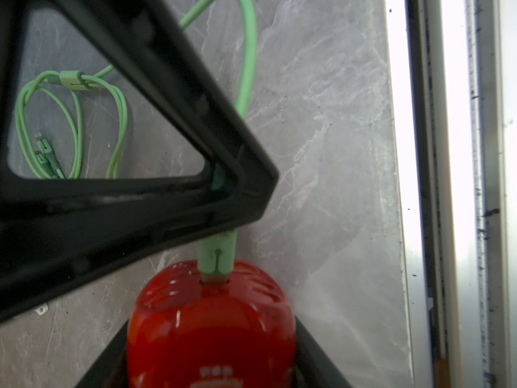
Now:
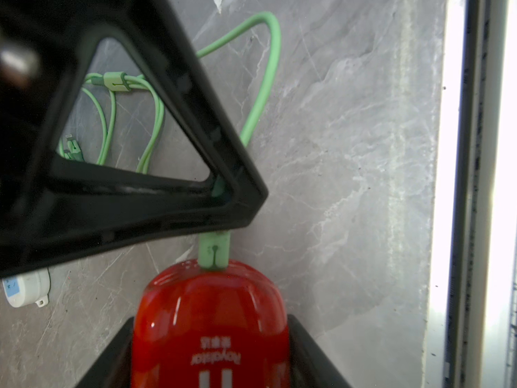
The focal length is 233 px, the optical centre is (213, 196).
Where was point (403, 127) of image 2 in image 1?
[354, 56]
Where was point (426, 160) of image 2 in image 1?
[379, 84]
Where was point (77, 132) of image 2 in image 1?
[45, 131]
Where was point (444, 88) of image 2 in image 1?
[389, 10]
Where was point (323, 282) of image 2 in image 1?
[301, 227]
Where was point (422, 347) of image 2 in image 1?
[400, 268]
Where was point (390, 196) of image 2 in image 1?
[351, 128]
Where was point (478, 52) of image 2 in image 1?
out of view
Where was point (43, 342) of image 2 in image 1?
[51, 348]
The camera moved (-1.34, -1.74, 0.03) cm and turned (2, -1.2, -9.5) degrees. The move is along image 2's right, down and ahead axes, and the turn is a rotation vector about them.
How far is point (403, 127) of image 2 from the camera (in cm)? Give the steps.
In image 1: (354, 56)
Lens distortion: small, but non-square pixels can throw off triangulation
Depth ≈ 12.2 cm
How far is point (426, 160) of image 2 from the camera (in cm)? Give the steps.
In image 1: (379, 84)
Lens distortion: small, but non-square pixels can throw off triangulation
Depth ≈ 11.9 cm
